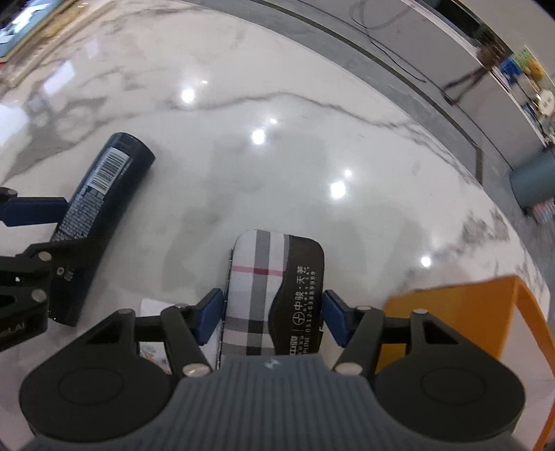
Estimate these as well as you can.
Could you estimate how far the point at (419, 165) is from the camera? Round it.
10 inches.
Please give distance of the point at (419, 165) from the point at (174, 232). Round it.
10 inches.
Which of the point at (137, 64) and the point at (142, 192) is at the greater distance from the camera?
The point at (137, 64).
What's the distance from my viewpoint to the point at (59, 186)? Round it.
6 inches.
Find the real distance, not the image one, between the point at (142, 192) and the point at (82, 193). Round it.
2 inches.
